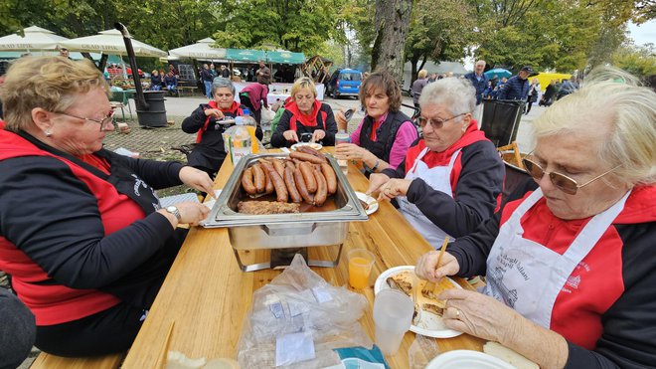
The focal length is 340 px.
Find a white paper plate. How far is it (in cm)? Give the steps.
Location: (426, 317)
Opposite edges: (384, 272), (448, 337)
Apparent size = √((448 − 384)² + (337 − 272)²) = 91 px
Actual size ≈ 19.0 cm
Distance from the camera = focal length × actual size / apparent size = 340 × 19.0 / 91 = 71.0 cm
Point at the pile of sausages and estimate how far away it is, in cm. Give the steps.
Location: (292, 177)
Opposite edges: (242, 178), (336, 177)
Apparent size = √((336 − 242)² + (178 − 177)²) = 94 px
Actual size ≈ 28.2 cm
Distance from the camera = focal length × actual size / apparent size = 340 × 28.2 / 94 = 102.0 cm
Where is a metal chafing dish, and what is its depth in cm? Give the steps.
Location: (285, 225)
Opposite edges: (210, 217), (365, 219)
Apparent size = √((365 − 210)² + (219 − 217)²) = 155 px
Actual size ≈ 34.4 cm
Distance from the camera = focal length × actual size / apparent size = 340 × 34.4 / 155 = 75.5 cm
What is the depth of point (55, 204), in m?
0.706
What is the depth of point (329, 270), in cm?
86.1
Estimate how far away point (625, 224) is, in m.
0.664
